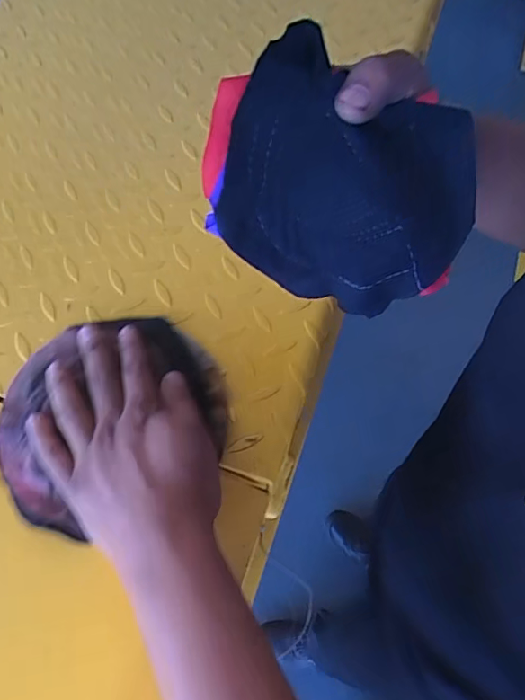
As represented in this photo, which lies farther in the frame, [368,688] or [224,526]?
[368,688]

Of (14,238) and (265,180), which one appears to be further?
(14,238)

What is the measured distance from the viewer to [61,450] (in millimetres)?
337

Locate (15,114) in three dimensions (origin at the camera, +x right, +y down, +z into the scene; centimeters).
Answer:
(-30.5, -28.7, 66.7)

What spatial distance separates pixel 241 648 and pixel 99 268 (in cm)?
32.2

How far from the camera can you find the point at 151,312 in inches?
16.70

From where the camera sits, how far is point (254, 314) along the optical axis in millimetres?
415

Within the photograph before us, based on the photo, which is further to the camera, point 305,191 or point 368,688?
point 368,688

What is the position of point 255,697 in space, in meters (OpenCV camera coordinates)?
(-0.003, 0.164, 0.223)

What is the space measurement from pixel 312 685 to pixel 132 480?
1178 millimetres

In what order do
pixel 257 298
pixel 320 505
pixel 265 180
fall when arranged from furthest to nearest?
pixel 320 505 > pixel 257 298 > pixel 265 180

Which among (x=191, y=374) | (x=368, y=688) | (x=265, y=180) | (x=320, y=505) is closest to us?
(x=265, y=180)

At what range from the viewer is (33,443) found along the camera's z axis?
1.130ft

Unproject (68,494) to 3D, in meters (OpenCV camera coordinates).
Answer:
(-0.126, 0.094, 0.321)

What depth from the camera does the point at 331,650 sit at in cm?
114.1

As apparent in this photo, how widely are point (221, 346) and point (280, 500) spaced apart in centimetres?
13.1

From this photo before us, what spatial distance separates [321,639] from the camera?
1154 mm

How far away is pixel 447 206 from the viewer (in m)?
0.311

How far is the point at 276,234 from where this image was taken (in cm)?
31.4

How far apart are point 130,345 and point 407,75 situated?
0.782ft

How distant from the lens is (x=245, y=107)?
264 millimetres

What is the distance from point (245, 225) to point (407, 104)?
4.26 inches

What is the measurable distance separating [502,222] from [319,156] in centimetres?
19.5
